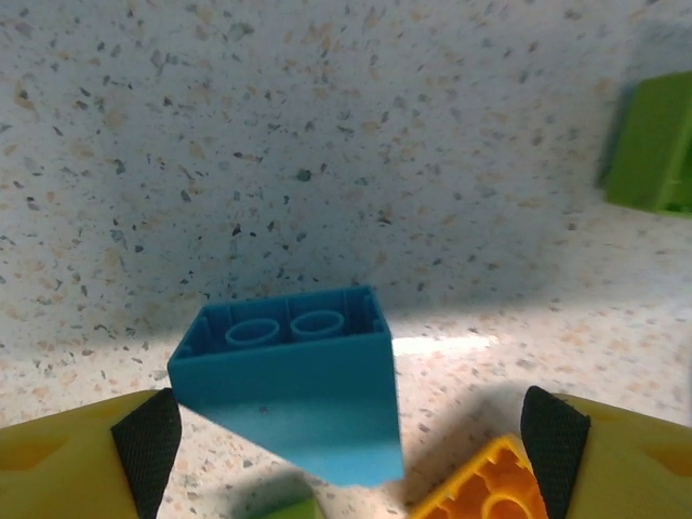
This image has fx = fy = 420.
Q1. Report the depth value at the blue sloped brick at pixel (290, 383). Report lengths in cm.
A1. Close to 9.0 cm.

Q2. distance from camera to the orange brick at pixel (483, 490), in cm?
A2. 12.4 cm from the camera.

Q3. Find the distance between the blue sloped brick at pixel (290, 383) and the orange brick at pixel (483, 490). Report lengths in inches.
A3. Best guess: 3.0 in.

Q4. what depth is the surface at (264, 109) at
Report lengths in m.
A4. It's 0.104 m away.

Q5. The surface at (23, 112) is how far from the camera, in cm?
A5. 9.9 cm from the camera.

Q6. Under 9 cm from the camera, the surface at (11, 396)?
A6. no

